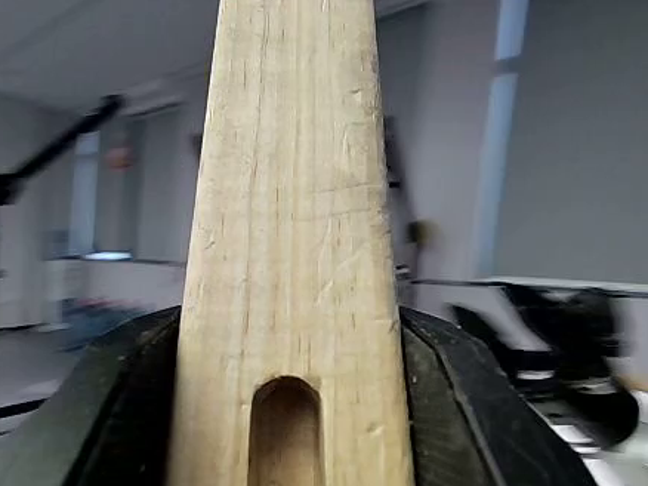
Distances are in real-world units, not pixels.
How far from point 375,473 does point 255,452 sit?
1.9 centimetres

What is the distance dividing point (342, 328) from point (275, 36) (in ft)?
0.257

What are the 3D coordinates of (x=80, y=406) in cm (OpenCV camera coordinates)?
(-3.2, 2.2, 5.7)

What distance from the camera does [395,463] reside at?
6.7 cm

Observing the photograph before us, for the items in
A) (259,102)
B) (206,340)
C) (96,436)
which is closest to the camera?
(96,436)

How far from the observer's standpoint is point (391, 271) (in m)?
0.085

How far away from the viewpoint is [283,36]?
0.117 m

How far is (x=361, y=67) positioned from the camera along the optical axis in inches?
4.37

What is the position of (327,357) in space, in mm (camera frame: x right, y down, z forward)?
(1, 20, 75)

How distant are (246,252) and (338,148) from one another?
3.1 centimetres

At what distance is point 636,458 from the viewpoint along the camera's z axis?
324 millimetres

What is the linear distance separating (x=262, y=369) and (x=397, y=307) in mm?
27

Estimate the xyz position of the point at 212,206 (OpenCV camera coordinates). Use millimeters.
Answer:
(-23, -7, 91)

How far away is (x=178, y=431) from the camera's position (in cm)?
6.8

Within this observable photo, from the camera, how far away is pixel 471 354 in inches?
2.82

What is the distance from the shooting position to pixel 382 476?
6.6 centimetres

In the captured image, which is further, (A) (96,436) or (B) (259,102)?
(B) (259,102)

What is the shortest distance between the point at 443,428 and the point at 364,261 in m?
0.032

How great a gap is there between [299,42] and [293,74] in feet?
0.037

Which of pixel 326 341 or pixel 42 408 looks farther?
pixel 326 341

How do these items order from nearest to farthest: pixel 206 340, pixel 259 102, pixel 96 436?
pixel 96 436
pixel 206 340
pixel 259 102

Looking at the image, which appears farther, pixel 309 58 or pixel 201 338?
pixel 309 58

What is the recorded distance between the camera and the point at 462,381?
65 millimetres
